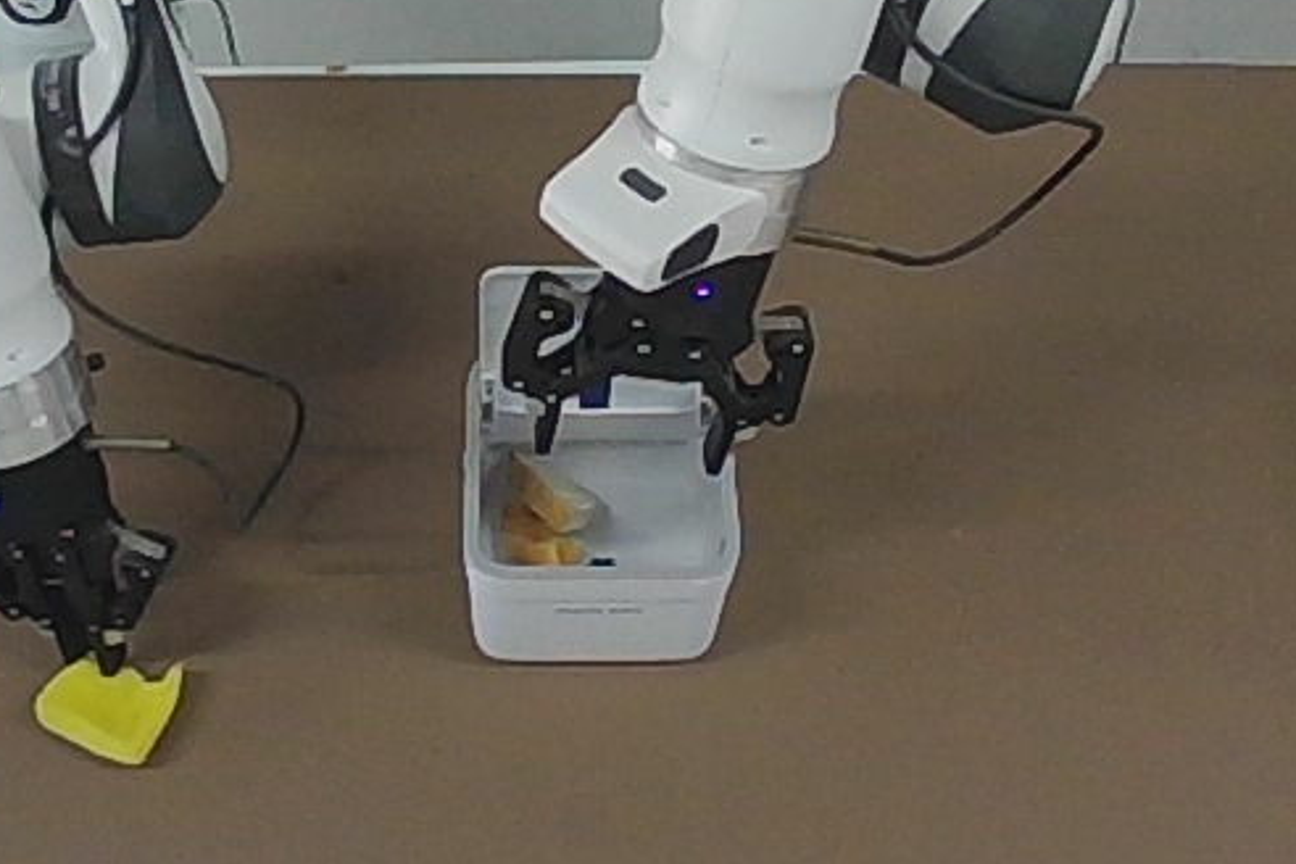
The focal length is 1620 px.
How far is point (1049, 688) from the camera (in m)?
0.951
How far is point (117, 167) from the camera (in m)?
0.806
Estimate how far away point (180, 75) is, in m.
0.821
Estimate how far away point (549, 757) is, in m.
0.920
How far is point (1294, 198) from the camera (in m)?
1.175
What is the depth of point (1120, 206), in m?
1.171
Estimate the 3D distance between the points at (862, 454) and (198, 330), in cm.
45.3
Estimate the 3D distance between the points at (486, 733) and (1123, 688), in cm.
37.6
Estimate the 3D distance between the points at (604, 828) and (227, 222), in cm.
51.1
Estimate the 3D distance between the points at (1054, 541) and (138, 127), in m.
0.605
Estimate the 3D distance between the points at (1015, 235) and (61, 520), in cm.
69.1
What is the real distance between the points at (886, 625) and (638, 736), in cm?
16.8
